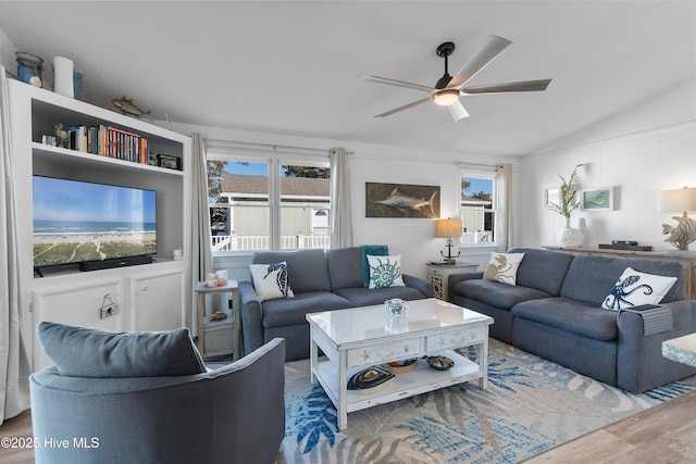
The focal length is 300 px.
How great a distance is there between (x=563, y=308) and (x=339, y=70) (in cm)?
291

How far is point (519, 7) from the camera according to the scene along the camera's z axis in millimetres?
2367

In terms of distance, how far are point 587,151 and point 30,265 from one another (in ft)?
21.0

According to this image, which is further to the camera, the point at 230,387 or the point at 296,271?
the point at 296,271

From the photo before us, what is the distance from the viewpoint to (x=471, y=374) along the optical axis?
208 cm

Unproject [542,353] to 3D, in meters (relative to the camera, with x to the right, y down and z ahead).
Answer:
(1.70, 1.06, 2.65)

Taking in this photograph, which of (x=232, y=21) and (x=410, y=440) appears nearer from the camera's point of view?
(x=410, y=440)

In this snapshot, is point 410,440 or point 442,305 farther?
point 442,305

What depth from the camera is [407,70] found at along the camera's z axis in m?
2.86

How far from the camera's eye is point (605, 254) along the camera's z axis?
158 inches

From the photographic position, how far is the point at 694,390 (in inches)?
84.5

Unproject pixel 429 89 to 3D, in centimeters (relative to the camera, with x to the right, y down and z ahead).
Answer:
(59, -103, 219)

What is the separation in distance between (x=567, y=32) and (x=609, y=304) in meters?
2.42

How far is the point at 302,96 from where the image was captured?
3164mm

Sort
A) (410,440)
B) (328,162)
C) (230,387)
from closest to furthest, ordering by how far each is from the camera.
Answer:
(230,387) → (410,440) → (328,162)

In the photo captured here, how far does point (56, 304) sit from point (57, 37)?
189cm

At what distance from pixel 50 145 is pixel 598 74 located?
524 centimetres

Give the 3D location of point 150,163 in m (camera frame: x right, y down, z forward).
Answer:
(-1.95, -0.68, 2.99)

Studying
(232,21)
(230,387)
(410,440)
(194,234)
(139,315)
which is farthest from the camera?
(194,234)

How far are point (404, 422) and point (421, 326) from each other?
22.5 inches

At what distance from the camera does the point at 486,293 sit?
10.6 feet

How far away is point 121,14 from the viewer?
205 centimetres

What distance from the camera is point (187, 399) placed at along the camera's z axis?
93 centimetres
